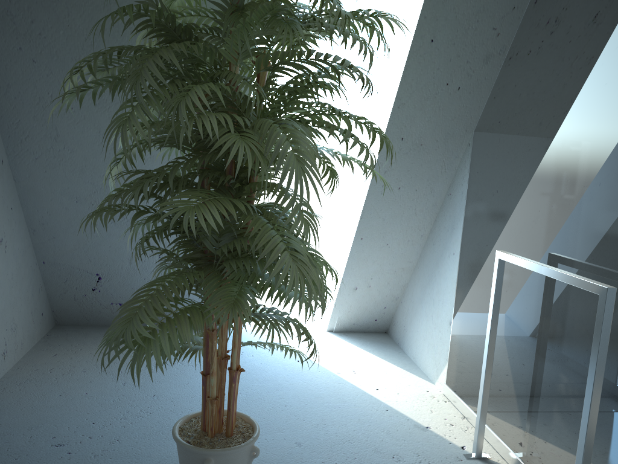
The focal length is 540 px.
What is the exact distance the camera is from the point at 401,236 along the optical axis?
313cm

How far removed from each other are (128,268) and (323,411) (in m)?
1.43

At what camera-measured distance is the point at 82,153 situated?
8.40ft

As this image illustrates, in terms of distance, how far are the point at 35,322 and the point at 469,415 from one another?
2.41m

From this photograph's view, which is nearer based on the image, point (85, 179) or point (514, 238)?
point (514, 238)

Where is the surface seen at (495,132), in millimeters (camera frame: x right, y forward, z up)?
(845, 2429, 451)

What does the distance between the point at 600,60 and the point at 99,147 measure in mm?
2112

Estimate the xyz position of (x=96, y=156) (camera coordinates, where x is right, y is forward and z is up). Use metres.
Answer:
(-1.02, 2.58, 0.36)

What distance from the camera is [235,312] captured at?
1327mm

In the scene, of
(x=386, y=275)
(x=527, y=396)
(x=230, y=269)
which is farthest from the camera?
(x=386, y=275)

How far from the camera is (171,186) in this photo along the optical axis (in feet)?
4.84

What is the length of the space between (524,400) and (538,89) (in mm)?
1221

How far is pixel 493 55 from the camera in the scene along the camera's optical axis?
7.78 ft

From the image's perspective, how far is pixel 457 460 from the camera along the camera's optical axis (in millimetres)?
2167

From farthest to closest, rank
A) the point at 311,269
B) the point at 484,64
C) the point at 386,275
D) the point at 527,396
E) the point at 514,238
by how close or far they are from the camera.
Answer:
the point at 386,275 → the point at 484,64 → the point at 514,238 → the point at 527,396 → the point at 311,269

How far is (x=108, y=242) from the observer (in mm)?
2979

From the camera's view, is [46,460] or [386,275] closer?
[46,460]

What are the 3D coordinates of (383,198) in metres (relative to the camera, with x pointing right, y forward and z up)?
(0.41, 2.91, 0.18)

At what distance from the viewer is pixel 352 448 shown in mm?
2199

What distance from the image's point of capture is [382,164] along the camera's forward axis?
2.75 meters

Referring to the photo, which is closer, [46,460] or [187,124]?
[187,124]

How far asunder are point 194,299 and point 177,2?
1990 mm

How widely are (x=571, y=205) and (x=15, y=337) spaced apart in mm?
2680
